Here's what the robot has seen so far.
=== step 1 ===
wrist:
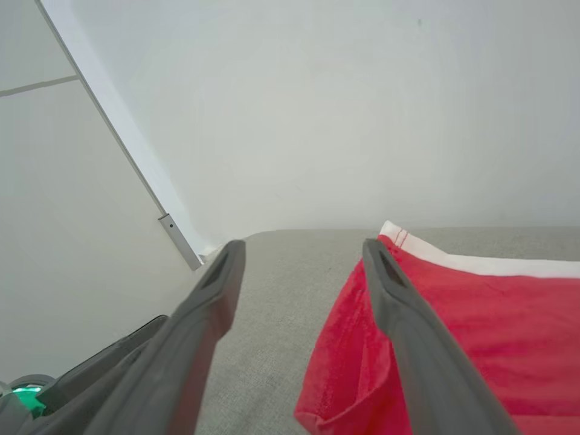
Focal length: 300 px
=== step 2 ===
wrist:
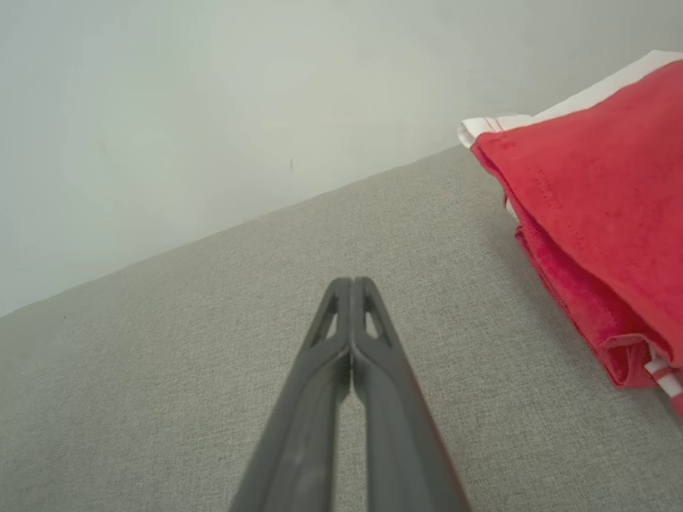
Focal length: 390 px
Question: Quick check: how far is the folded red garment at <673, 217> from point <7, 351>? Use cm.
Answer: 60.0 cm

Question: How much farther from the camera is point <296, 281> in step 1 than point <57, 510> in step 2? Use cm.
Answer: 9.5 cm

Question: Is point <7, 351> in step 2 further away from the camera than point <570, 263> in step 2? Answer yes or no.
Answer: yes

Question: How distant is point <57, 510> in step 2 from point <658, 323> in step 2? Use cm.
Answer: 33.7 cm

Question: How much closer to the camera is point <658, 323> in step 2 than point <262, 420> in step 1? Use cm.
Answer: 7.6 cm

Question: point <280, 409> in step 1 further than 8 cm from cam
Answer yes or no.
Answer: yes

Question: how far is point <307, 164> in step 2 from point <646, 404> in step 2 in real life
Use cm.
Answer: 51.3 cm

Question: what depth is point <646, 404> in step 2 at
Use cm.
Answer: 15.9 cm

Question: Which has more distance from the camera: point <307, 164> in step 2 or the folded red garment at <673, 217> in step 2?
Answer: point <307, 164> in step 2

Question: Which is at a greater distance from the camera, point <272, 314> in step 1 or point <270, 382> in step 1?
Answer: point <272, 314> in step 1

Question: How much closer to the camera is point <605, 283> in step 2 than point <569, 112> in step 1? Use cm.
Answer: 16.6 cm

